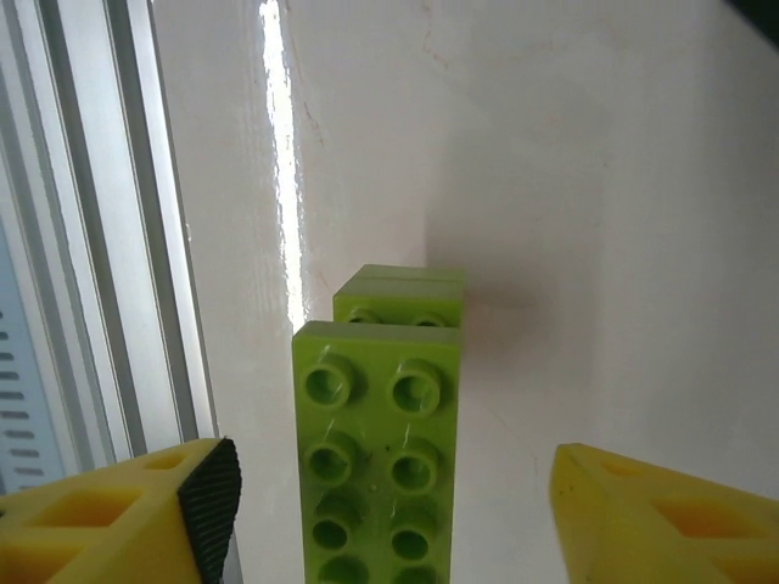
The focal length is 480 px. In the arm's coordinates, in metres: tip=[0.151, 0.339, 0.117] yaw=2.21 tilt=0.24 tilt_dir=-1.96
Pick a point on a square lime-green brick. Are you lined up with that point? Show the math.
Square lime-green brick: pixel (374, 383)
Spot straight below the gripper: (394, 462)
Error right in the image: about -0.005 m
Error up in the image: about 0.015 m
Image right, in the arm's axes = (cos(yaw), sin(yaw)) = (cos(2.21), sin(2.21)) = (-0.597, 0.803)
Image up, in the arm's axes = (-sin(yaw), cos(yaw)) = (-0.803, -0.597)
Move = error right * image right + error up * image up = -0.005 * (-0.597, 0.803) + 0.015 * (-0.803, -0.597) = (-0.009, -0.013) m
Target = tip + move = (0.151, 0.339) + (-0.009, -0.013) = (0.142, 0.326) m
Distance to move = sqrt((-0.009)^2 + (-0.013)^2) = 0.016 m
Lined up (within 0.02 m)? 0.016 < 0.02, so yes
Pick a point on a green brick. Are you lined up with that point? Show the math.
Green brick: pixel (377, 301)
Spot straight below the gripper: (394, 462)
Error right in the image: about -0.009 m
Error up in the image: about 0.024 m
Image right, in the arm's axes = (cos(yaw), sin(yaw)) = (cos(2.21), sin(2.21)) = (-0.597, 0.803)
Image up, in the arm's axes = (-sin(yaw), cos(yaw)) = (-0.803, -0.597)
Move = error right * image right + error up * image up = -0.009 * (-0.597, 0.803) + 0.024 * (-0.803, -0.597) = (-0.014, -0.022) m
Target = tip + move = (0.151, 0.339) + (-0.014, -0.022) = (0.137, 0.317) m
Distance to move = sqrt((-0.014)^2 + (-0.022)^2) = 0.026 m
Lined up (within 0.02 m)? 0.026 >= 0.02, so no
